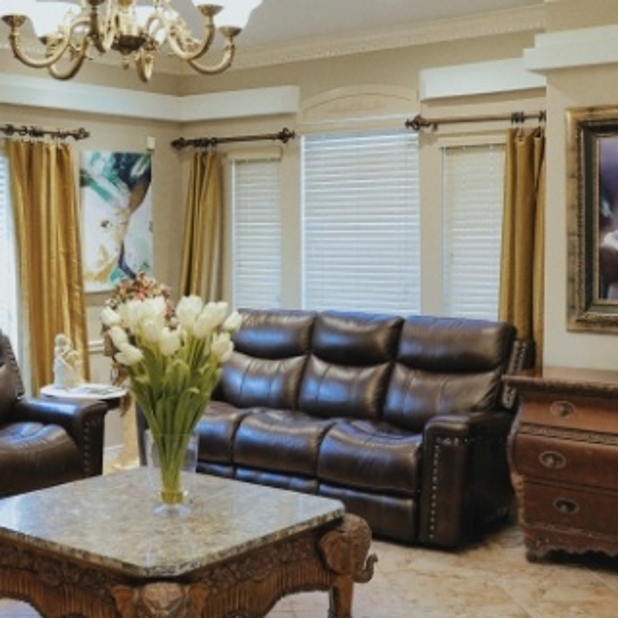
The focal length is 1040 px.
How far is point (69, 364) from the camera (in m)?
5.71
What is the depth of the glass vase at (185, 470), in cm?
360.9
